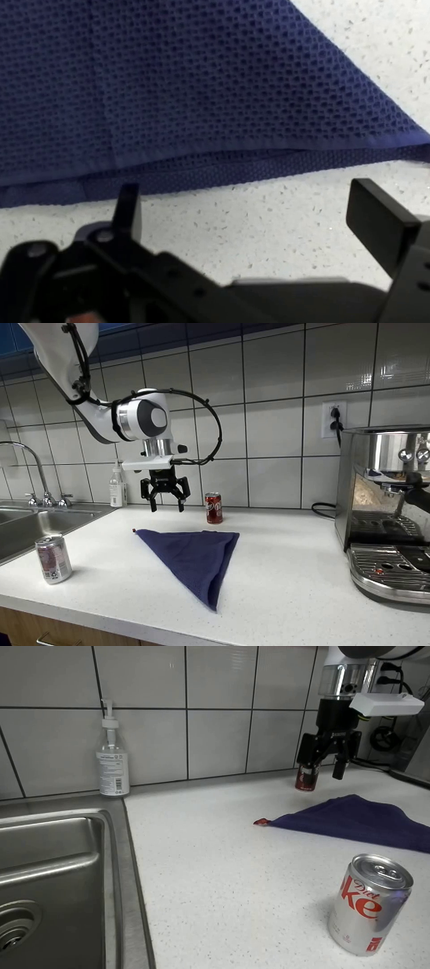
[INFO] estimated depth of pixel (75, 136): 8.9 in
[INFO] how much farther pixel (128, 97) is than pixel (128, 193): 3.1 in
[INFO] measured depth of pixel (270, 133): 9.1 in
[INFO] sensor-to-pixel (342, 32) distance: 9.1 in
